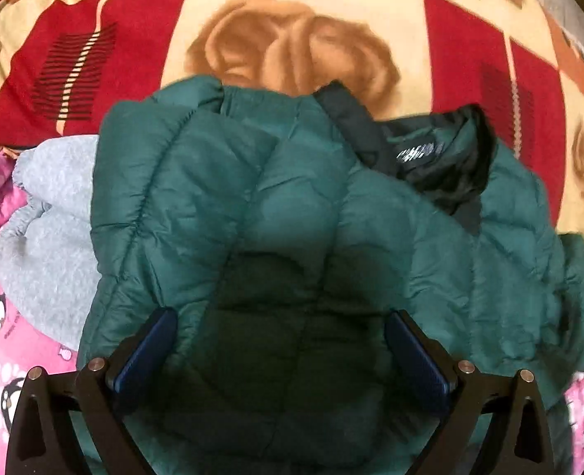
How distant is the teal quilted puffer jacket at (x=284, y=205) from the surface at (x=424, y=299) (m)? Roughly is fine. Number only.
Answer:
0.09
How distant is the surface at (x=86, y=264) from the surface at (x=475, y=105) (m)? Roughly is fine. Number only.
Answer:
0.36
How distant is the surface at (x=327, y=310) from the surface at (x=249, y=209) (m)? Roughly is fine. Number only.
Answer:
0.06
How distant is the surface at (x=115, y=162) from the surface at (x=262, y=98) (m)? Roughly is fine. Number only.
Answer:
0.11
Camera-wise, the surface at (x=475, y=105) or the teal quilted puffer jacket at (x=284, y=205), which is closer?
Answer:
teal quilted puffer jacket at (x=284, y=205)
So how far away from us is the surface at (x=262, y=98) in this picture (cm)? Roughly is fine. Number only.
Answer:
17
